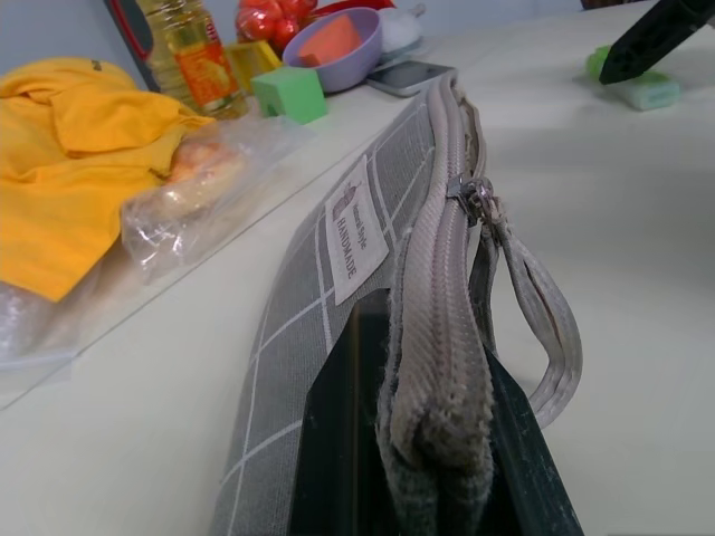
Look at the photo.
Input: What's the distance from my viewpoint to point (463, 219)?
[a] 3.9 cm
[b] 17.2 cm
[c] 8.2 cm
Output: c
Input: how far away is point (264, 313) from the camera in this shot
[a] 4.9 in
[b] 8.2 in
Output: b
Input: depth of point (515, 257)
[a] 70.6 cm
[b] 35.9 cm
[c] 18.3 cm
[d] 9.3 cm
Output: d
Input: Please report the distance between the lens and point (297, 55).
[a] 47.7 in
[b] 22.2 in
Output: b
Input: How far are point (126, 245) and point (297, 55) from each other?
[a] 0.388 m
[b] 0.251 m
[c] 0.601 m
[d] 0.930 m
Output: a
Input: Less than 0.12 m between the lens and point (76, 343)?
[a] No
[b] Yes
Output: a
